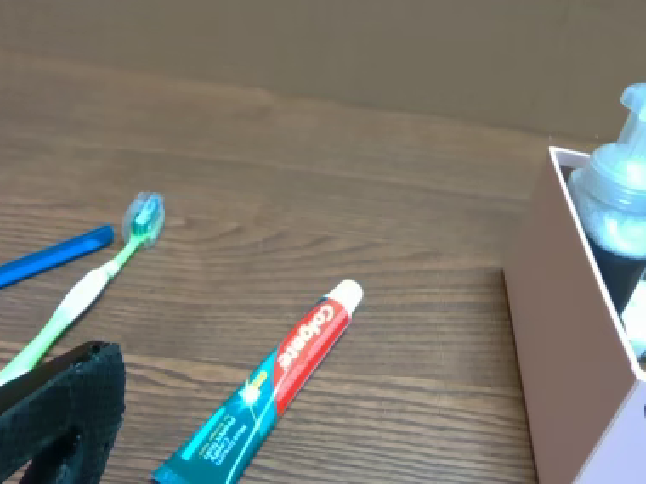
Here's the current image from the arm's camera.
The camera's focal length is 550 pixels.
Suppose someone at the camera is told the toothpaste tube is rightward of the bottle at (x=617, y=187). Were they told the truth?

no

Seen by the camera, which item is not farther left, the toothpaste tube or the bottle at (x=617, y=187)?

the bottle

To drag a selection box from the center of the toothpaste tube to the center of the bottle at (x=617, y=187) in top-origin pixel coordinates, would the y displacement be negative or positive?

negative

